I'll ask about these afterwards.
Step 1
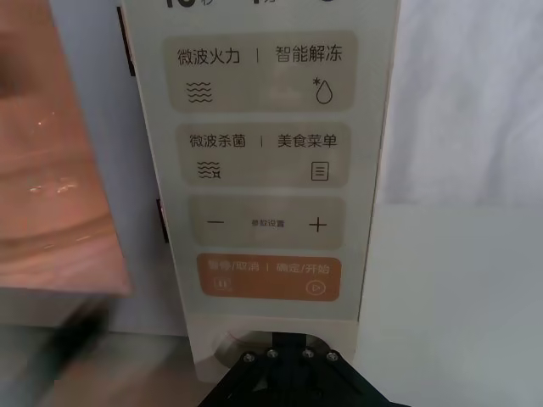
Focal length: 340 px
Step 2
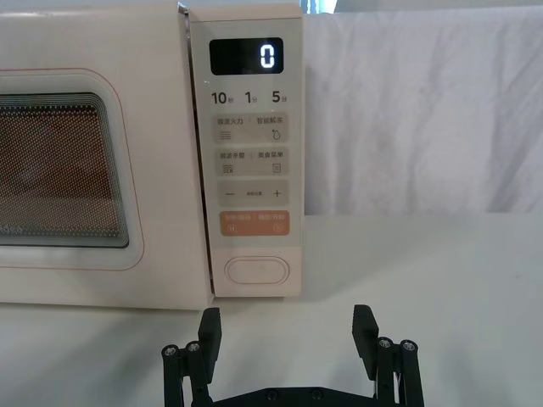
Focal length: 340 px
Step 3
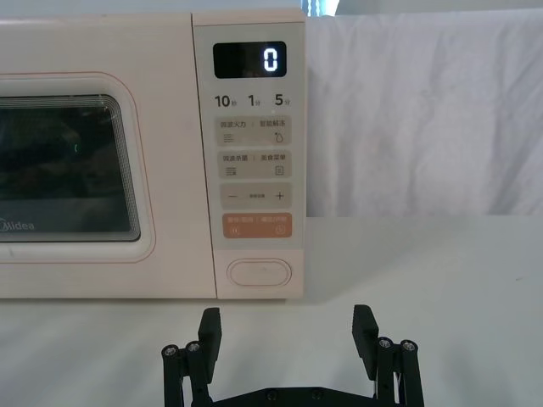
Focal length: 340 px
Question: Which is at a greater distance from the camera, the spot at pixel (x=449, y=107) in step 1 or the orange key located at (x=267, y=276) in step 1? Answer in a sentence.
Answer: Comparing how far the spot at pixel (x=449, y=107) in step 1 and the orange key located at (x=267, y=276) in step 1 are from the camera, the farther is the spot at pixel (x=449, y=107) in step 1.

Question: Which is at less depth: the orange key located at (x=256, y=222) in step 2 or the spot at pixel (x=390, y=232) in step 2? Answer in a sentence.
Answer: Comparing the orange key located at (x=256, y=222) in step 2 and the spot at pixel (x=390, y=232) in step 2, the smaller distance from the camera belongs to the orange key located at (x=256, y=222) in step 2.

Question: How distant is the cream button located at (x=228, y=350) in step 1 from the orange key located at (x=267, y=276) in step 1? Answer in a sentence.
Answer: As the crow flies, the orange key located at (x=267, y=276) in step 1 to the cream button located at (x=228, y=350) in step 1 is 52 mm.

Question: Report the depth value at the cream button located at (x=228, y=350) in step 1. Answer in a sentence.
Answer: Seen from the camera, the cream button located at (x=228, y=350) in step 1 lies at a depth of 161 mm.

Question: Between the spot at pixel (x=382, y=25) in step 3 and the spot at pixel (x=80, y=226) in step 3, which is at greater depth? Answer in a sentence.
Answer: As for the spot at pixel (x=382, y=25) in step 3 and the spot at pixel (x=80, y=226) in step 3, the farther away is the spot at pixel (x=382, y=25) in step 3.

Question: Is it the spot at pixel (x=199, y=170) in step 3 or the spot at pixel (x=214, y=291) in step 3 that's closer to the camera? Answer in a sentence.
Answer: Between the spot at pixel (x=199, y=170) in step 3 and the spot at pixel (x=214, y=291) in step 3, the lens is nearest to the spot at pixel (x=199, y=170) in step 3.

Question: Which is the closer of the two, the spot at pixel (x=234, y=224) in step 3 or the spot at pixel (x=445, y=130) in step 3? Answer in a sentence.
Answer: Checking the spot at pixel (x=234, y=224) in step 3 against the spot at pixel (x=445, y=130) in step 3, the one with less depth is the spot at pixel (x=234, y=224) in step 3.

